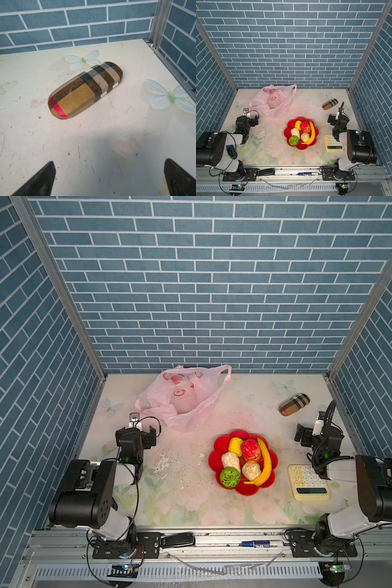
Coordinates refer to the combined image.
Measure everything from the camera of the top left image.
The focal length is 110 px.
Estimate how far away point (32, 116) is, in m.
0.208
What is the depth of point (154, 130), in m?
0.186
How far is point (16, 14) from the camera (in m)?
0.308
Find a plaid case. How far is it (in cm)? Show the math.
Pixel: (84, 90)
Edge pixels: (50, 111), (120, 67)
Apparent size = √((120 - 50)² + (111 - 67)²) = 83 px
Real size ≈ 15.8 cm
Distance from the camera = focal length · real size / apparent size = 110 · 15.8 / 83 = 20.9 cm
